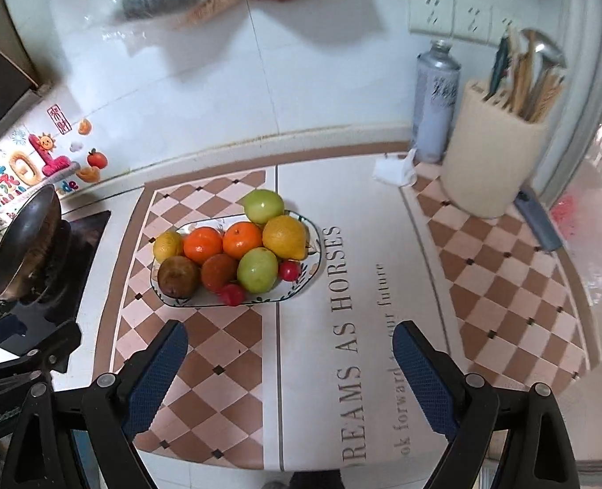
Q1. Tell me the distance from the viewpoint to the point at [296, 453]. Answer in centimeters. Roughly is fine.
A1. 26

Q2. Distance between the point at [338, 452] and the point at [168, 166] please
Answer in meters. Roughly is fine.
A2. 0.62

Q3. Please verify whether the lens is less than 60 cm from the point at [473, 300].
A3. yes

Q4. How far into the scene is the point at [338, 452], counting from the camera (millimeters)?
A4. 253

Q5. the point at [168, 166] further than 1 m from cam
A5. no

